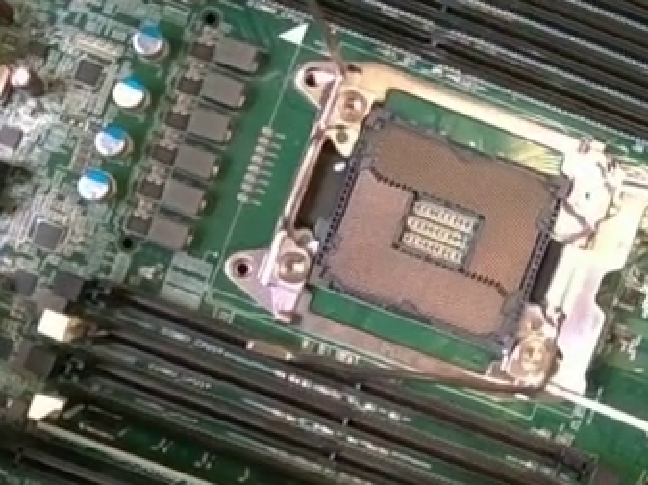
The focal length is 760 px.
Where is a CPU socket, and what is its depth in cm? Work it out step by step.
Pixel: (437, 220)
Edge pixels: (342, 195), (539, 266)
Apparent span = sqrt((539 - 342)^2 + (266 - 195)^2) = 209 px
Real span: about 5.8 cm
Depth = focal length * real span / apparent span = 760 * 5.8 / 209 = 21.1 cm
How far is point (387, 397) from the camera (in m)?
0.207
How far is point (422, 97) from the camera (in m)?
0.212
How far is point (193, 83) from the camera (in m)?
0.209
